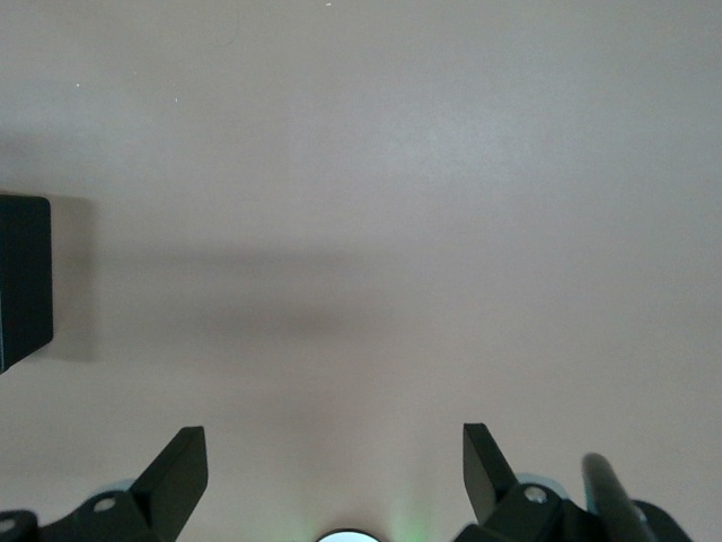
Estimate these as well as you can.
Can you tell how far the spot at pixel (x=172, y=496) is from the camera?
12 centimetres
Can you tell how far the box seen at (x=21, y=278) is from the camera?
58 centimetres
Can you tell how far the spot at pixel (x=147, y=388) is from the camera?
67 centimetres
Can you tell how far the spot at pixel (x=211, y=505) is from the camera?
70 centimetres
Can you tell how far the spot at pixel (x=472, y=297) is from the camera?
63 centimetres
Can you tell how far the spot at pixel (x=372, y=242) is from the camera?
62 centimetres
